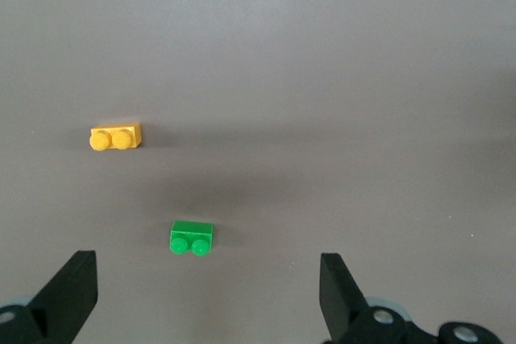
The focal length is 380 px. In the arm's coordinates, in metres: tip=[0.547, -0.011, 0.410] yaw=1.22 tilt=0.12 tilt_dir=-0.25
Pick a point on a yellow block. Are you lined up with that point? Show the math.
Yellow block: pixel (119, 135)
Going straight down, the gripper lands at: (223, 103)
Error right in the image ≈ -0.146 m
Error up in the image ≈ -0.033 m
Image right, in the arm's axes = (cos(yaw), sin(yaw)) = (cos(1.22), sin(1.22)) = (0.344, 0.939)
Image up, in the arm's axes = (-sin(yaw), cos(yaw)) = (-0.939, 0.344)
Move = error right × image right + error up × image up = -0.146 × (0.344, 0.939) + (-0.033) × (-0.939, 0.344) = (-0.019, -0.148) m
Target = tip + move = (0.547, -0.011) + (-0.019, -0.148) = (0.528, -0.159) m
Distance to move = √((-0.019)² + (-0.148)²) = 0.149 m
Lined up (within 0.02 m)? 0.149 ≥ 0.02, so no
